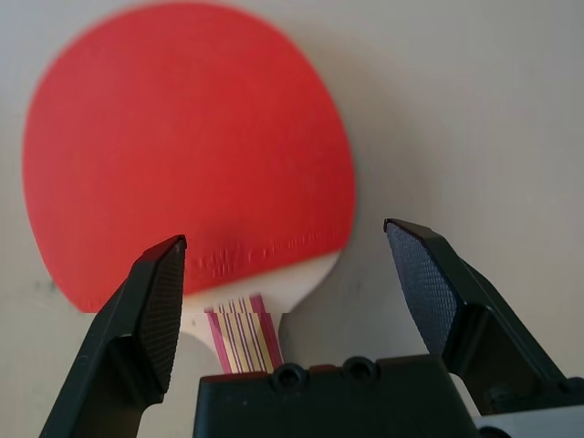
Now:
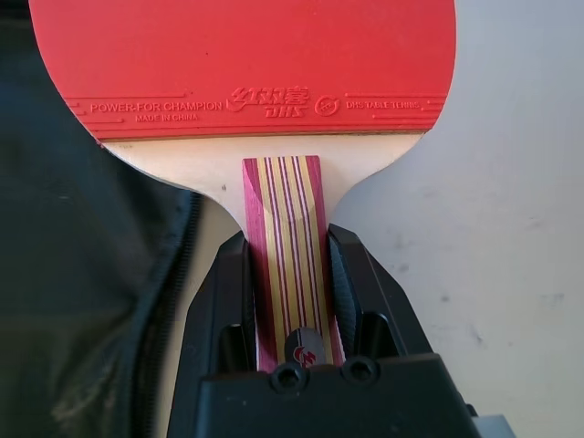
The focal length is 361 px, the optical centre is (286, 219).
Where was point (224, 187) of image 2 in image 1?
moved
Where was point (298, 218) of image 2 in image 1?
moved
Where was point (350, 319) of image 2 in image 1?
on the gripper
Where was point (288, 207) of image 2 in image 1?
moved
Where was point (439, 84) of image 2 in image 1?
moved
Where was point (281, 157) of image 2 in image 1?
moved
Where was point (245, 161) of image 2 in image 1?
moved
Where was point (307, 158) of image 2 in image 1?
moved
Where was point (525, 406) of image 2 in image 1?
hidden
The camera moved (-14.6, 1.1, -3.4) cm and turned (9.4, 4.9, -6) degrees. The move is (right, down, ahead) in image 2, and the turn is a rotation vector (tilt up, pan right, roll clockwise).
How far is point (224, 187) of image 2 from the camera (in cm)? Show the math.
In image 1: it moved, so can't triangulate
Depth by eye ≈ 12.0 cm
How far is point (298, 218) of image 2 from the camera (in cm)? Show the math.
In image 1: it moved, so can't triangulate
Depth by eye ≈ 11.5 cm
